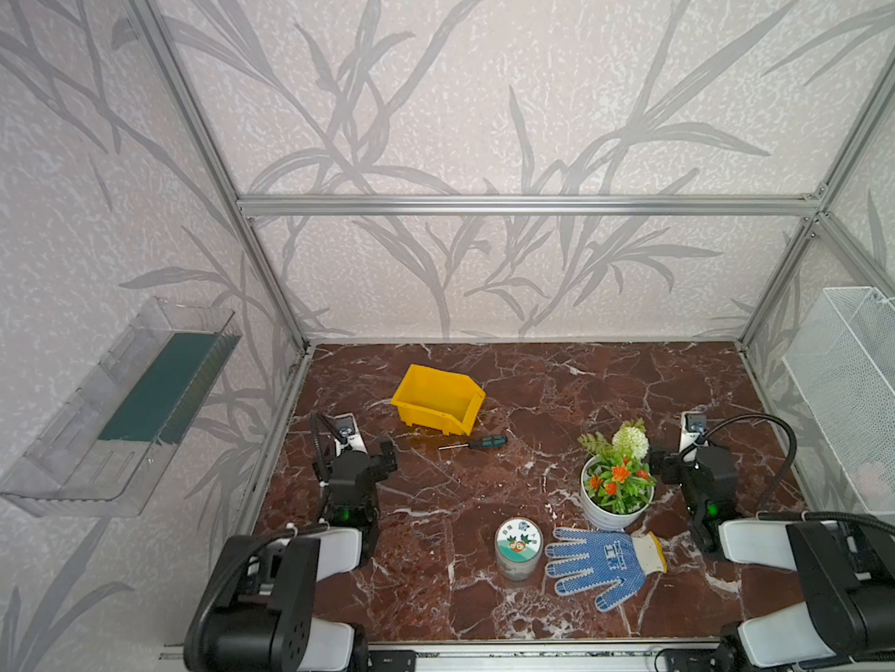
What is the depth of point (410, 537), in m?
0.907
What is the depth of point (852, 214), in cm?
91.2
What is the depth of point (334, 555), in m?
0.591
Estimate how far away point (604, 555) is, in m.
0.880
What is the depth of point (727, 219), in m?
1.020
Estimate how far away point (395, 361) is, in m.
1.209
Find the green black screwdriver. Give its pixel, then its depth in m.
(489, 442), 1.019 m
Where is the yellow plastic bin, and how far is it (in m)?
(425, 397), 1.092 m
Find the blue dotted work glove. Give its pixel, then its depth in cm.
(594, 560), 87.4 cm
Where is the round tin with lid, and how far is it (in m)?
(519, 540), 0.811 m
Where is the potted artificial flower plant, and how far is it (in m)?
(618, 488), 0.775 m
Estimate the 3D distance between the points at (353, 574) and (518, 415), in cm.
47.6
